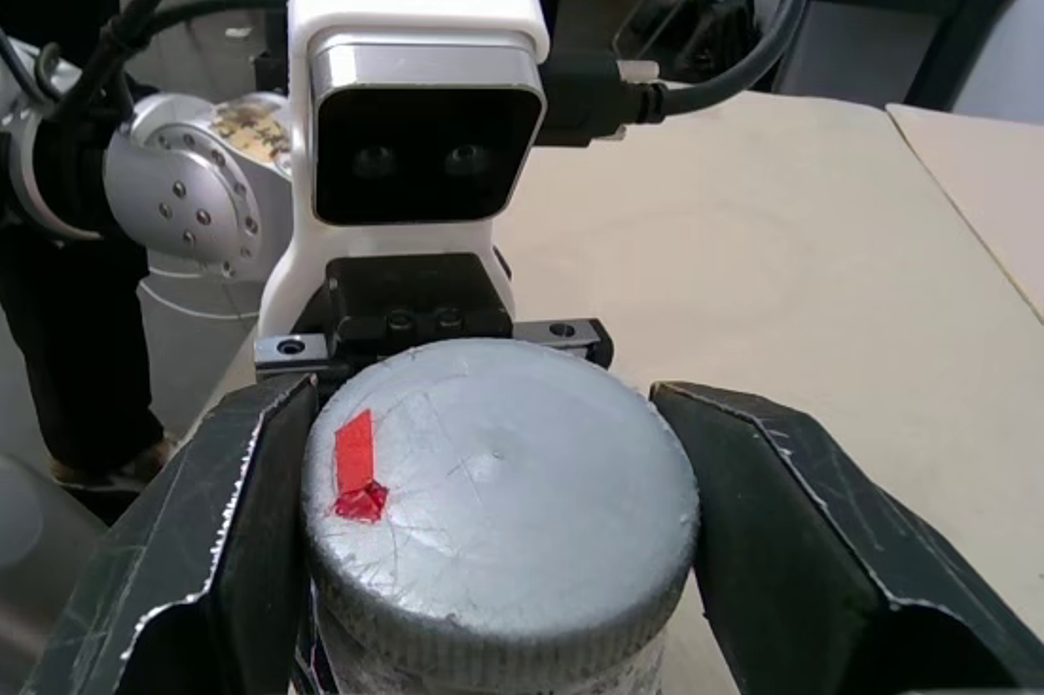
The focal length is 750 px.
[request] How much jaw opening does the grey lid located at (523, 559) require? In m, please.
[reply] Best guess: 0.043 m.
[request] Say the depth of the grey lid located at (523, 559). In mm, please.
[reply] The grey lid located at (523, 559) sits about 77 mm away.
